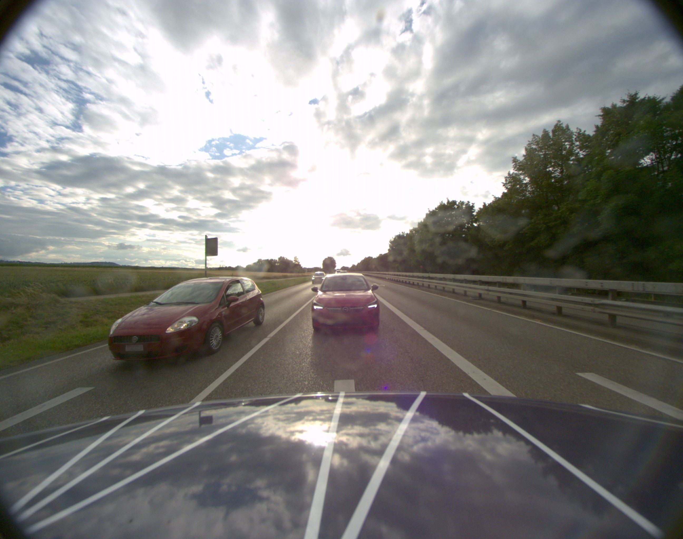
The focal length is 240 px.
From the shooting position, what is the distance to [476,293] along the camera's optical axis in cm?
1033

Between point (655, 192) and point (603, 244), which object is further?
point (603, 244)

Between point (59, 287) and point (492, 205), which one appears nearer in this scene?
point (59, 287)

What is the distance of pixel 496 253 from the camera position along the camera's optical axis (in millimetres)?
26298

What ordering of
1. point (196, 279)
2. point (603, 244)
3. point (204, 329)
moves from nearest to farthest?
1. point (204, 329)
2. point (603, 244)
3. point (196, 279)

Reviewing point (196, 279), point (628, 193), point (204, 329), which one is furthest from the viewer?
point (196, 279)

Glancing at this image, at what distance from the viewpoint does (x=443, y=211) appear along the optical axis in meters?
40.6

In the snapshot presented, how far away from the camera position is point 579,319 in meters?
7.02

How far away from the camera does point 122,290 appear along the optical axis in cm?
1554

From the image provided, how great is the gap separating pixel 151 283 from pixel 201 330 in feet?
62.6

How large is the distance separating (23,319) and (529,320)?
15606 mm

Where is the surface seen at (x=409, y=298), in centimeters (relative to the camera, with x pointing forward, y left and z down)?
(1293, -358, 144)

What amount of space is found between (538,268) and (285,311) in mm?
25067

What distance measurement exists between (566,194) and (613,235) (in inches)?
324

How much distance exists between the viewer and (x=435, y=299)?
41.0 ft

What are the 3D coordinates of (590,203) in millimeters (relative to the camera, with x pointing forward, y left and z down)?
(14766, -15221, -4226)

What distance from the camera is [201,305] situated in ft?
19.7

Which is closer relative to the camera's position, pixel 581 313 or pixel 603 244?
pixel 581 313

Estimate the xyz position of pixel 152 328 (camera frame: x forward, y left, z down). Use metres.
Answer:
(4.06, 3.22, 0.95)

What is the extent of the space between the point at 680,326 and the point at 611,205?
13.5m

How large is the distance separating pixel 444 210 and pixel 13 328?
44347 mm

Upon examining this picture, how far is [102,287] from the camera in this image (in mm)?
14807

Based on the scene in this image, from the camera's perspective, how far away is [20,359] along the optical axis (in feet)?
16.4
